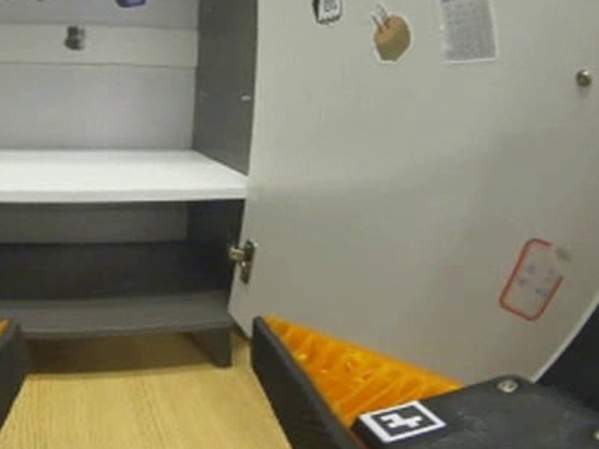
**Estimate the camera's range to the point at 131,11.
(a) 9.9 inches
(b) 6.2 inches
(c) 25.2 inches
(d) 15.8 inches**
c

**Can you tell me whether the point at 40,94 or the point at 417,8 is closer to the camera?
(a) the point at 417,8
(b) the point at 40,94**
a

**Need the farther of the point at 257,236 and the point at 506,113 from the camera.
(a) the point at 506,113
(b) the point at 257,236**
b

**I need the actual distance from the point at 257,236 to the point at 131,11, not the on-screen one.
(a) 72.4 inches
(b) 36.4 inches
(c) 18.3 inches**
c

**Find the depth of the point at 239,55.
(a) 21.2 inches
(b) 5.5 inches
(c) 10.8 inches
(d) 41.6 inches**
a

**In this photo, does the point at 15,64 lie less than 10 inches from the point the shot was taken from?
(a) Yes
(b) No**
b

